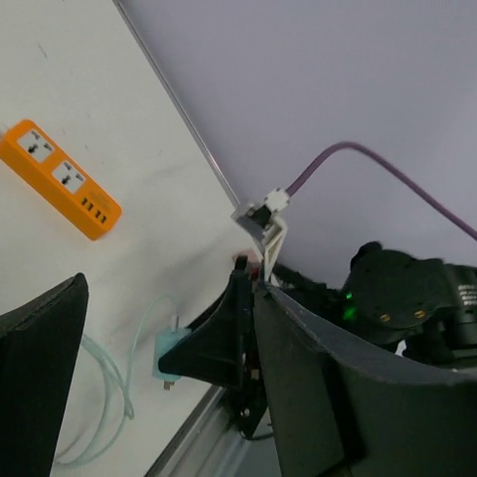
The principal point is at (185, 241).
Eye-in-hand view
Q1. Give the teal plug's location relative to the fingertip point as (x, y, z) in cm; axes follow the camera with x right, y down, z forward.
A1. [-1.0, 7.4, 22.1]

